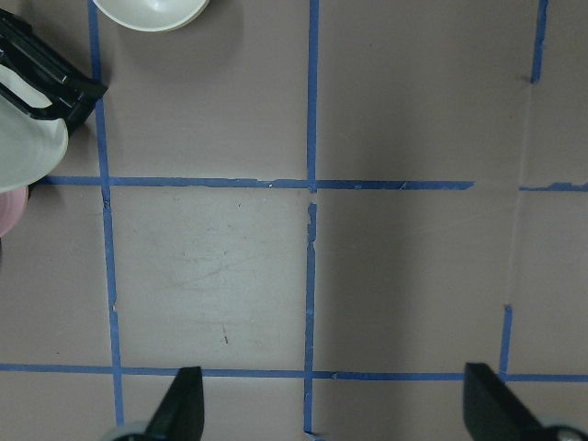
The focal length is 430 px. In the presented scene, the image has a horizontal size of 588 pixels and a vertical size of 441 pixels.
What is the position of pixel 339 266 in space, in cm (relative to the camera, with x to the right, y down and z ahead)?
(5.1, 5.3, 50.9)

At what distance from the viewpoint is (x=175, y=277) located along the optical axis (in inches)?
20.23

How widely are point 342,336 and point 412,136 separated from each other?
0.829ft

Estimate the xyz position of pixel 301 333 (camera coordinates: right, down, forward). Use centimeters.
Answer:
(0.7, 13.6, 52.4)

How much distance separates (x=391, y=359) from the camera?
1.733 feet

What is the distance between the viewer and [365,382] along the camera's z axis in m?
0.534

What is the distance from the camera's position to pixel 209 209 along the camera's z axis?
499 mm

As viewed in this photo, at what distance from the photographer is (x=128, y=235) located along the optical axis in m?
0.506

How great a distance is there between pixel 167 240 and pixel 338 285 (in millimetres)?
211

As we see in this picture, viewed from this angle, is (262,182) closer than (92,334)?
Yes

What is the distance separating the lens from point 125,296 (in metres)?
0.519

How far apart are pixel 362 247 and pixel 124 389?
1.149 ft

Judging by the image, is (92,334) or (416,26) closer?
(416,26)

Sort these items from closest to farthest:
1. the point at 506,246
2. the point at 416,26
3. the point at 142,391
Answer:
the point at 416,26 < the point at 506,246 < the point at 142,391

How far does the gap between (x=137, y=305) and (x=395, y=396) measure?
34.1cm

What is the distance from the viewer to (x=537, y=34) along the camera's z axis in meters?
0.458

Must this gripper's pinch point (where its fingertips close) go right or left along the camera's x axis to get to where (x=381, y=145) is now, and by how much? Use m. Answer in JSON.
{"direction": "right", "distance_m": 0.084}

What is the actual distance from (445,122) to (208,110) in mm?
266

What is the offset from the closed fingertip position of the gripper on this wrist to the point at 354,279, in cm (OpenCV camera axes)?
(5.7, 1.2, 35.1)

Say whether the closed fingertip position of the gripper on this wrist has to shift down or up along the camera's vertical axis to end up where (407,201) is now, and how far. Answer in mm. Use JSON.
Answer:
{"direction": "up", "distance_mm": 81}

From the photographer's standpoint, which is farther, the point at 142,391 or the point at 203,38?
the point at 142,391

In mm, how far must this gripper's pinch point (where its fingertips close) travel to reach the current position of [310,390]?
407

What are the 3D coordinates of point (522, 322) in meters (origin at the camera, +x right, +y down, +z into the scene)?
(0.274, 0.121, 0.516)

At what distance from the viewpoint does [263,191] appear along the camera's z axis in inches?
19.45

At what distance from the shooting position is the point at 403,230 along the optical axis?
499 mm

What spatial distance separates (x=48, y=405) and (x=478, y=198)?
594 mm

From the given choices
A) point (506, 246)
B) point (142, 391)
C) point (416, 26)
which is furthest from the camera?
point (142, 391)
